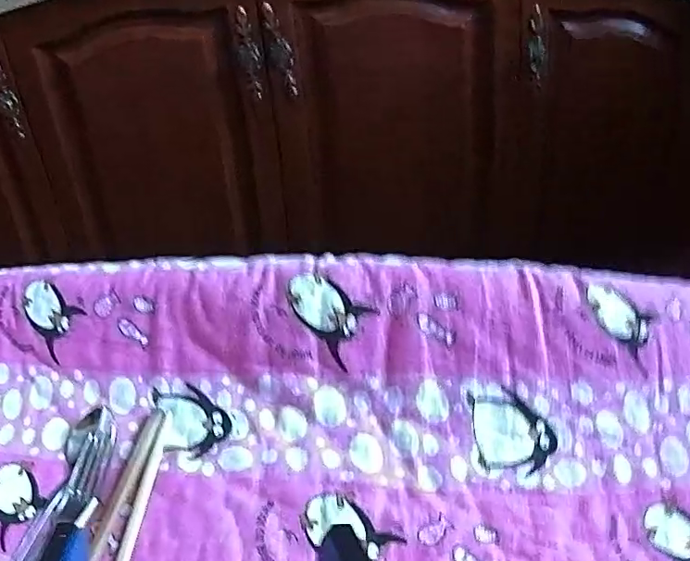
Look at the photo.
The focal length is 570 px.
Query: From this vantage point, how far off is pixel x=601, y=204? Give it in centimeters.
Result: 99.1
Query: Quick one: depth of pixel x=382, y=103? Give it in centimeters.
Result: 88.2
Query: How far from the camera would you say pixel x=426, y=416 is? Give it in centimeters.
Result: 32.3
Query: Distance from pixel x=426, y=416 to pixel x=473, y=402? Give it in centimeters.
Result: 3.0
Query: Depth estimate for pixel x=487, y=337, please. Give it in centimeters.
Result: 34.0
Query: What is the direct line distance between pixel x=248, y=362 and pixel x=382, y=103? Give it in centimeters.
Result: 64.5
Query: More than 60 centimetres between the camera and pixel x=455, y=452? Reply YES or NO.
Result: NO
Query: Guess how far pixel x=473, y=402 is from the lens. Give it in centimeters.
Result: 32.5
